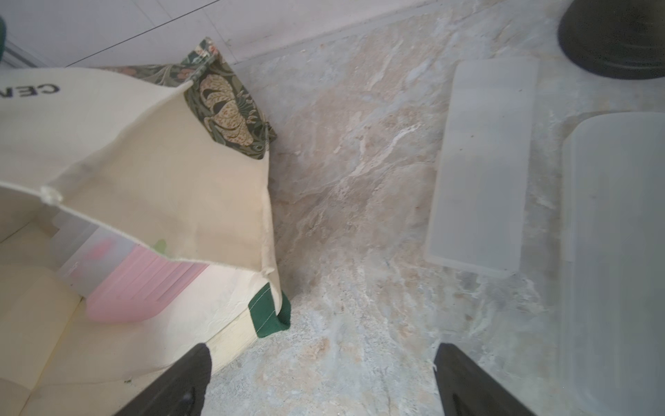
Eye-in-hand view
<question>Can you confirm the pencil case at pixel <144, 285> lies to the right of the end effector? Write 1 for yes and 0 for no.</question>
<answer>0</answer>
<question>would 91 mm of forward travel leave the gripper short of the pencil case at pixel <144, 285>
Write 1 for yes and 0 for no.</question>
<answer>1</answer>
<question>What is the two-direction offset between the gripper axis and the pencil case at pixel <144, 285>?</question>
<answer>left by 214 mm and down by 101 mm</answer>
